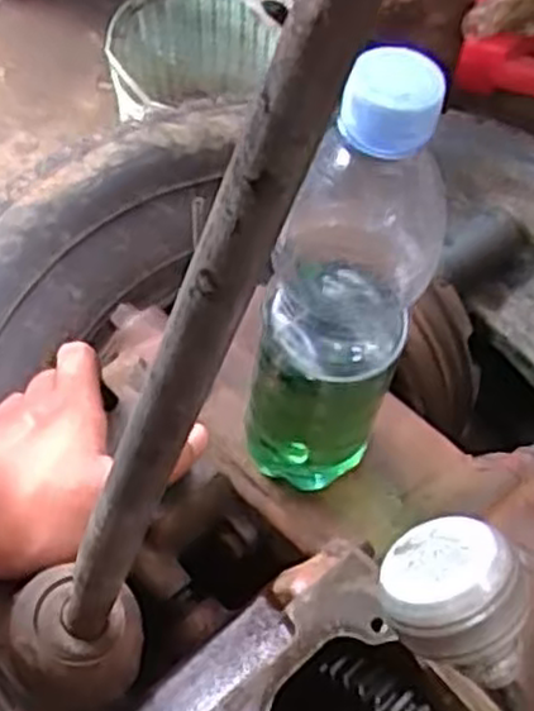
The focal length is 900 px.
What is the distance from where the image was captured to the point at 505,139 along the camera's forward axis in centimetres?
72.1

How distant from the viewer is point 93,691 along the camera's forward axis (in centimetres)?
36.2

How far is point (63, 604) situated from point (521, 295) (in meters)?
0.454

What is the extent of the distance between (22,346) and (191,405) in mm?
472

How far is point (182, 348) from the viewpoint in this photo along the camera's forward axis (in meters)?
0.209

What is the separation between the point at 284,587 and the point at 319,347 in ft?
0.413

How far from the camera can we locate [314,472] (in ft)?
1.531

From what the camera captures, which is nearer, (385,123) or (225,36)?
(385,123)

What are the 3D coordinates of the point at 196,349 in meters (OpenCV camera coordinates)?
(-0.016, -0.001, 0.206)

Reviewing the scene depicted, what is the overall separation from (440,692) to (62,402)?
0.226m

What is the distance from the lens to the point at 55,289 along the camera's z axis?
666 millimetres

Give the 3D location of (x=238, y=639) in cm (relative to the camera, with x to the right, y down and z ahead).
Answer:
(-1.4, 14.1, 43.1)

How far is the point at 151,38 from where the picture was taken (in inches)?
36.64

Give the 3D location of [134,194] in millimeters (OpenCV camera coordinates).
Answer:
(-103, -120, 705)

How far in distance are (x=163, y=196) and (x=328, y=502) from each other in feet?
1.057

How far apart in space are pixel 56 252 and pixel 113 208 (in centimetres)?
5.7

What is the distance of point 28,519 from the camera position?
0.378 meters

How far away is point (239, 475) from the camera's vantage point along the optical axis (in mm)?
487

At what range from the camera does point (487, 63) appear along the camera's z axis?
34.85 inches
